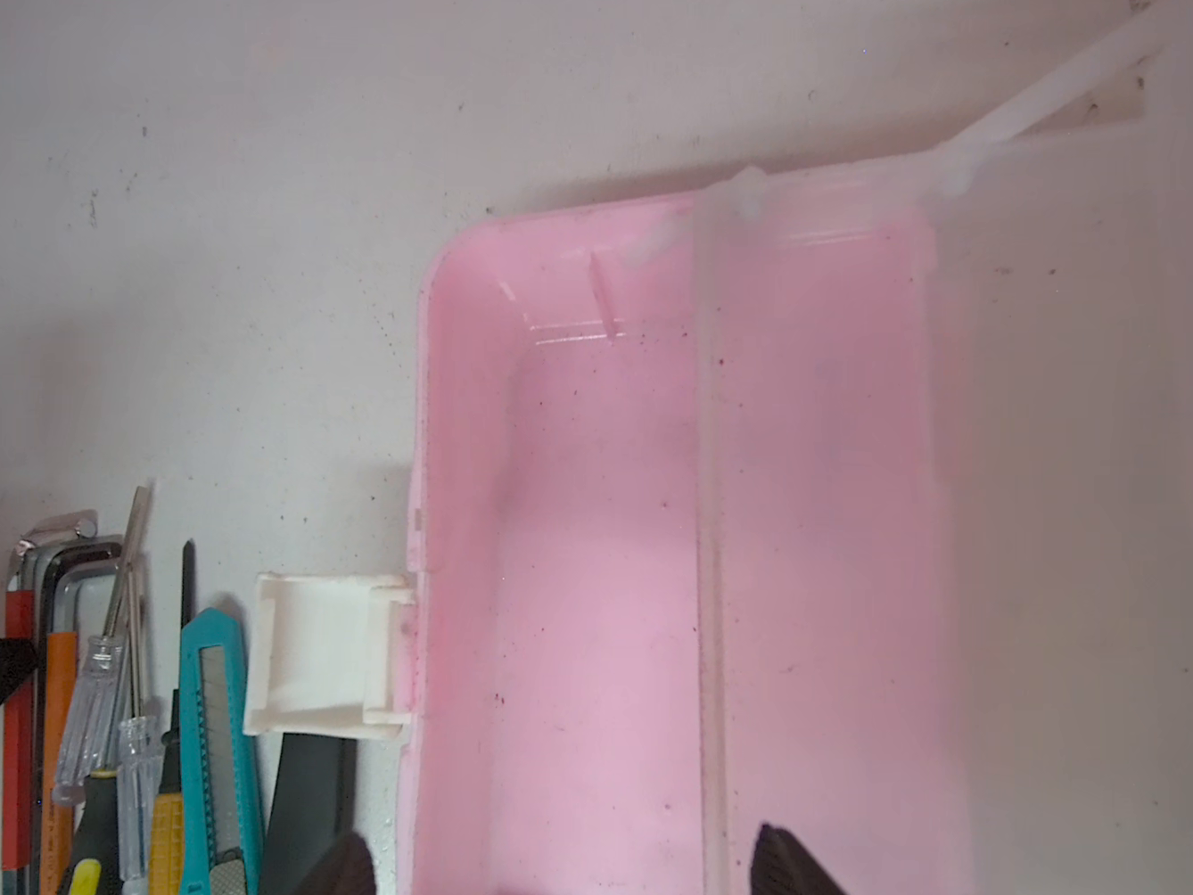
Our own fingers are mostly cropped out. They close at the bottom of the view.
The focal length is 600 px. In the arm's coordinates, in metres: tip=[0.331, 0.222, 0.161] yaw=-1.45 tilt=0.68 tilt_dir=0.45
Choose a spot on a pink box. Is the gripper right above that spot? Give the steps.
Pink box: at (445, 455)
Going straight down, the gripper lands at: (643, 726)
Offset right in the image ≈ -0.058 m
Offset up in the image ≈ 0.091 m
Image right, in the arm's axes = (cos(yaw), sin(yaw)) = (cos(-1.45), sin(-1.45)) = (0.121, -0.993)
Image up, in the arm's axes = (-sin(yaw), cos(yaw)) = (0.993, 0.121)
Move = offset right · image right + offset up · image up = -0.058 · (0.121, -0.993) + 0.091 · (0.993, 0.121) = (0.083, 0.069) m
Goal = tip + move = (0.331, 0.222) + (0.083, 0.069) = (0.414, 0.291) m
Distance to move = √(0.083² + 0.069²) = 0.108 m
Lined up (within 0.02 m)? 0.108 ≥ 0.02, so no
